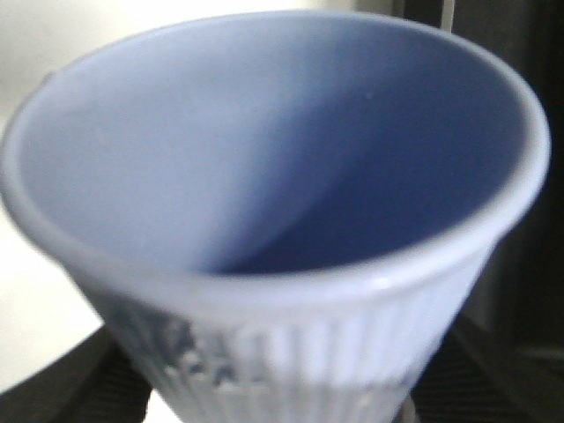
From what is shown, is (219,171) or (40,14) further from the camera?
(40,14)

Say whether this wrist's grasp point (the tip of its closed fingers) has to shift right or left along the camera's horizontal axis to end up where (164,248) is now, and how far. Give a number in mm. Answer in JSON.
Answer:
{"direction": "left", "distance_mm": 31}

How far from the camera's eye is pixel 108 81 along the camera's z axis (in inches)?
3.57

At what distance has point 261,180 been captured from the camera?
124mm

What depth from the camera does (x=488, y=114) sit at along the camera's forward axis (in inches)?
3.01

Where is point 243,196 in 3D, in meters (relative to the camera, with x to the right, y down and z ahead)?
(-0.012, -0.002, 0.125)

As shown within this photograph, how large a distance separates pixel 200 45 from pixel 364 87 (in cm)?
4.0

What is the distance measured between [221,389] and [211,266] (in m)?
0.062

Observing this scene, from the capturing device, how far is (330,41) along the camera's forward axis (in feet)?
0.331

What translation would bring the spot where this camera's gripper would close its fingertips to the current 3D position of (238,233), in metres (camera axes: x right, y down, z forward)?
(-0.015, -0.023, 0.012)

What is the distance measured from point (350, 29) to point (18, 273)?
0.384 metres

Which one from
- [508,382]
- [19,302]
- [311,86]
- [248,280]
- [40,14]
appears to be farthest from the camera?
[19,302]

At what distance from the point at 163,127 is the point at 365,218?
58mm

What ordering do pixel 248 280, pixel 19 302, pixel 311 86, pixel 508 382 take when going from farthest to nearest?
pixel 19 302
pixel 311 86
pixel 508 382
pixel 248 280

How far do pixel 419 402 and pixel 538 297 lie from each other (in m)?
0.295

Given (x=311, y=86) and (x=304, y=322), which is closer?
(x=304, y=322)

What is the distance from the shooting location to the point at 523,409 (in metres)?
0.063

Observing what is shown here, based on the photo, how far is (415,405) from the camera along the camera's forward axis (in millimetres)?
77

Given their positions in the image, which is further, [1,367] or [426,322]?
[1,367]

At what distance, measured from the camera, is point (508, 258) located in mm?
326

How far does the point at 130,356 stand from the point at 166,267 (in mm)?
38

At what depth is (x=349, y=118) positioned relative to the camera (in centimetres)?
10.9

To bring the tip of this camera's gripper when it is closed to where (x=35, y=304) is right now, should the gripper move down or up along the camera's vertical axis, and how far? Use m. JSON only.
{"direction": "down", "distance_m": 0.057}

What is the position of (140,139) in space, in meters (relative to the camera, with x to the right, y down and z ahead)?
(-0.033, -0.014, 0.100)

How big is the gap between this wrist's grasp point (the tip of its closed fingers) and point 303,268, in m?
0.022

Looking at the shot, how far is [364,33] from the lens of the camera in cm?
9.7

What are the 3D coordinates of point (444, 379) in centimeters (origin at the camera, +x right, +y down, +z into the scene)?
(2.7, 3.0, 7.3)
